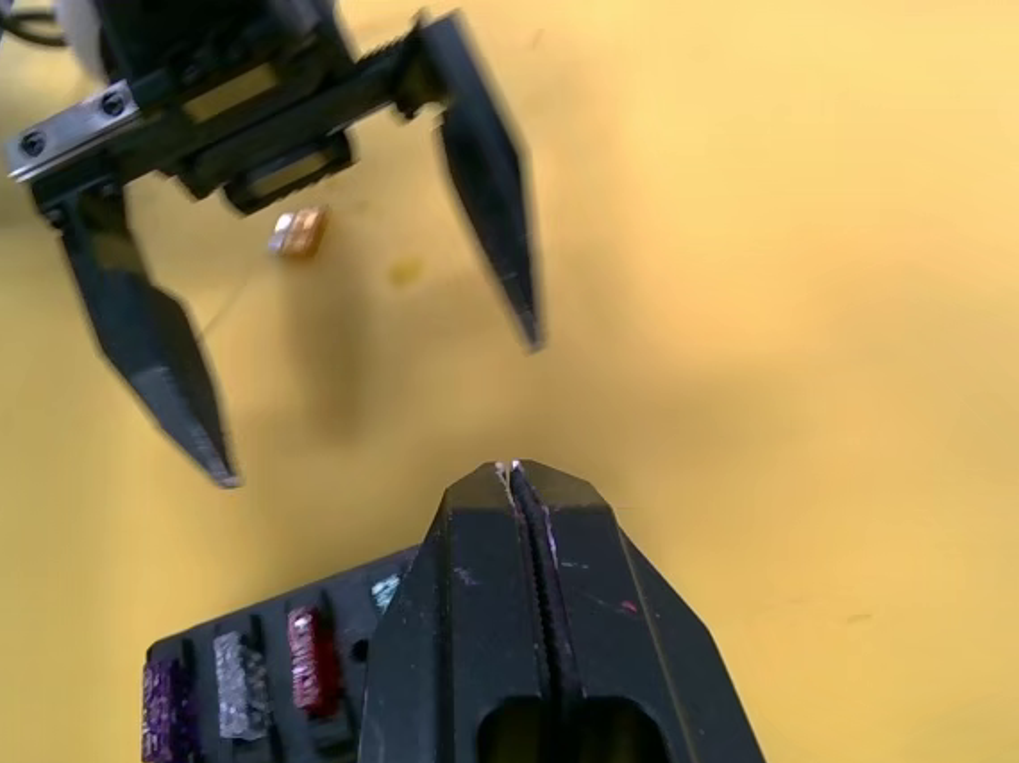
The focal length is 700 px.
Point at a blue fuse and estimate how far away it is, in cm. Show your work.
Location: (242, 674)
Edges: (239, 634), (246, 741)
Apparent span = √((246 − 239)² + (741 − 634)²) = 107 px
Actual span ≈ 2.0 cm
Distance = focal length × actual span / apparent span = 700 × 2.0 / 107 = 13.1 cm
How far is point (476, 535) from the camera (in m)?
0.07
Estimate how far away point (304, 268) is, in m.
0.22
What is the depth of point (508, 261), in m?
0.15
